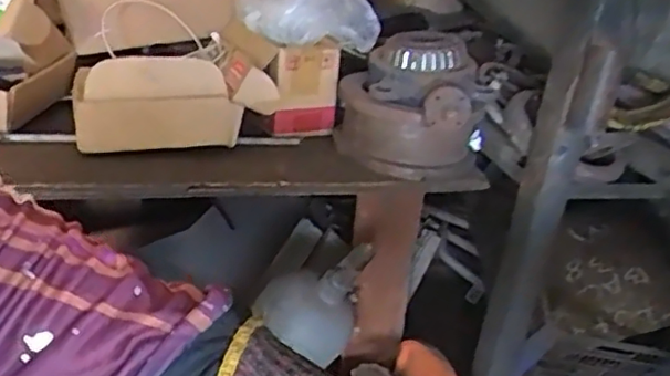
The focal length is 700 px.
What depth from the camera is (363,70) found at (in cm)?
112.4

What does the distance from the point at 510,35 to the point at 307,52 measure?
0.58m

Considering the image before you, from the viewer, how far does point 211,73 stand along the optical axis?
1.00m

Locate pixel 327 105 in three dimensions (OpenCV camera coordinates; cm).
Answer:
(-1.1, -13.0, 110.6)

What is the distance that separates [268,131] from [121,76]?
0.23 metres

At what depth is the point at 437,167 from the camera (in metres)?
1.02

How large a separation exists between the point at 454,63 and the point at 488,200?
510mm

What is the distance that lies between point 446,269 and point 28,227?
1208mm

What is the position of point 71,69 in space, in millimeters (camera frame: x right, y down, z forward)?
(-426, -192, 1133)

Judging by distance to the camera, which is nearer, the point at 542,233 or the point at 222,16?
the point at 542,233

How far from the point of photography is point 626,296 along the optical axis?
118.7cm

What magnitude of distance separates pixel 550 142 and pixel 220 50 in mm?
520

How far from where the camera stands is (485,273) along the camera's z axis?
1407 millimetres

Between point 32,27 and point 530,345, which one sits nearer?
point 32,27

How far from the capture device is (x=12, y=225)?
0.988ft

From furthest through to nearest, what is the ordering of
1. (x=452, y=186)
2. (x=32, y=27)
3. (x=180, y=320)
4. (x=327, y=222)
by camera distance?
(x=327, y=222)
(x=452, y=186)
(x=32, y=27)
(x=180, y=320)

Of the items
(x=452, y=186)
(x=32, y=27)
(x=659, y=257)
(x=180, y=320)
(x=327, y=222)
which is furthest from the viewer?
(x=327, y=222)

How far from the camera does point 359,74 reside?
1.12 meters

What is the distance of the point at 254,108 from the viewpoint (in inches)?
39.27

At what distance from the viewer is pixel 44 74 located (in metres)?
1.13

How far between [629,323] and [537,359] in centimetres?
16.8

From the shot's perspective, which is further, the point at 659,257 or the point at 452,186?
the point at 659,257

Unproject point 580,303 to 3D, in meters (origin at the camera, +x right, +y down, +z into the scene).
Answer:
(0.436, 0.205, 1.244)
